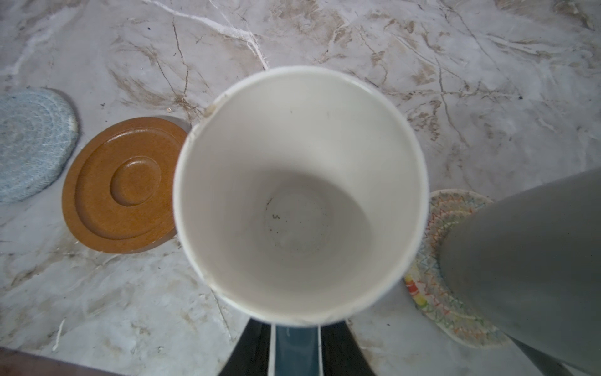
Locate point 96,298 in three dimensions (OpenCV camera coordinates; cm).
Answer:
(-14.8, 7.8, 15.7)

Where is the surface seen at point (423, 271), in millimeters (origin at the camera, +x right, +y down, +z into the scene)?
(96, 60, 158)

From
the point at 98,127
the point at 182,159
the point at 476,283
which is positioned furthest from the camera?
the point at 98,127

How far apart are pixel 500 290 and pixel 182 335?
19.3 centimetres

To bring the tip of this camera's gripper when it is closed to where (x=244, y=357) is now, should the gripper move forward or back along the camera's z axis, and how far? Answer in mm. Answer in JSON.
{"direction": "back", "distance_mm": 32}

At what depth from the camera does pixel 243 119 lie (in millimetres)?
85

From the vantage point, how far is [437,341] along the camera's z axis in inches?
5.94

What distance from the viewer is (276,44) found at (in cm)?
22.8

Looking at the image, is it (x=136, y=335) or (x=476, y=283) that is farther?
(x=136, y=335)

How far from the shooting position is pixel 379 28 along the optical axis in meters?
0.237

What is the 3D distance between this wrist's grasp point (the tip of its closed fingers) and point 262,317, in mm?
43

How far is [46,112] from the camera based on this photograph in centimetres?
19.5

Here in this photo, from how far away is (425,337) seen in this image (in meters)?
0.152

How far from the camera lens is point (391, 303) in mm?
158

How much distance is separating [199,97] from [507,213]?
245 mm

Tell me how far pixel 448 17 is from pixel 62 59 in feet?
1.391

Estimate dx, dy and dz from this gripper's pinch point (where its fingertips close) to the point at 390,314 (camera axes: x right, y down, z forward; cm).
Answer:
(7.1, 3.8, 6.1)

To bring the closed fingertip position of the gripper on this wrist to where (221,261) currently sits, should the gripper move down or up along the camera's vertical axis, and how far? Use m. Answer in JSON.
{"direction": "up", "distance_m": 0.027}

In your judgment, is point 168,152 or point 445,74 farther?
point 445,74

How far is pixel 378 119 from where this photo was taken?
3.15 inches

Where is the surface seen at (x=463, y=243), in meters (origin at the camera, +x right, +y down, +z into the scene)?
(0.103, 0.033, 0.129)

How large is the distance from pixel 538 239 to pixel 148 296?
0.747 feet

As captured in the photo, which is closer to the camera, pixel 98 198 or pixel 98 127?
pixel 98 198

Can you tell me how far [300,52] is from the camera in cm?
22.6

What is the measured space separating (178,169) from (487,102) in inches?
10.97

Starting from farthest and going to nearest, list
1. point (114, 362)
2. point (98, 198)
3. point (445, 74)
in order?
point (445, 74), point (98, 198), point (114, 362)

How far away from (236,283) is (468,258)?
132 millimetres
